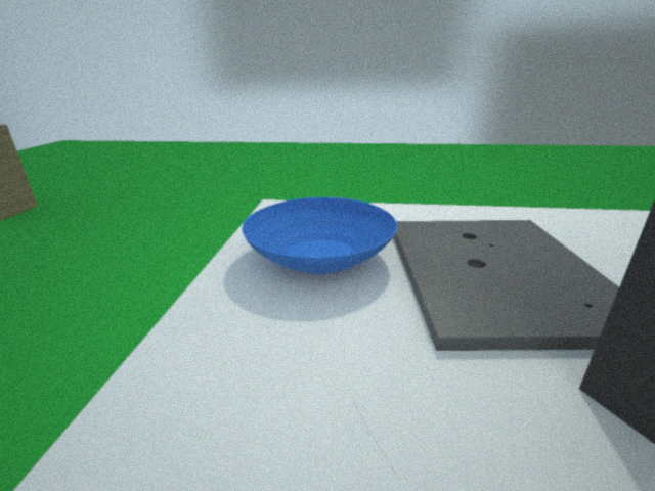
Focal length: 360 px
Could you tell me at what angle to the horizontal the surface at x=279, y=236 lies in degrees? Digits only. 37
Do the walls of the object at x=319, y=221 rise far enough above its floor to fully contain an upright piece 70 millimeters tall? No
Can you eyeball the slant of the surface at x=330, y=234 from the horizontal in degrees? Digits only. 33
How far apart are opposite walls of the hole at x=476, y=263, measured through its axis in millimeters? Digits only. 16
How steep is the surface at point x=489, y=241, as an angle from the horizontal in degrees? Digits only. 1
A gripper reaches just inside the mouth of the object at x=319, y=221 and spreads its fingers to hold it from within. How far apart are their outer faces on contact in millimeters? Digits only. 138
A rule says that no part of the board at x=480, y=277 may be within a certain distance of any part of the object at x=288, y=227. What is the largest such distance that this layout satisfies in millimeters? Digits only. 21
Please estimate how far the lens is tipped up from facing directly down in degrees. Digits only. 64
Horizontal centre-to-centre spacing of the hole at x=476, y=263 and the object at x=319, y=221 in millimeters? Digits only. 139
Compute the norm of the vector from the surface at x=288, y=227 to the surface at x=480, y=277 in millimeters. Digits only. 190
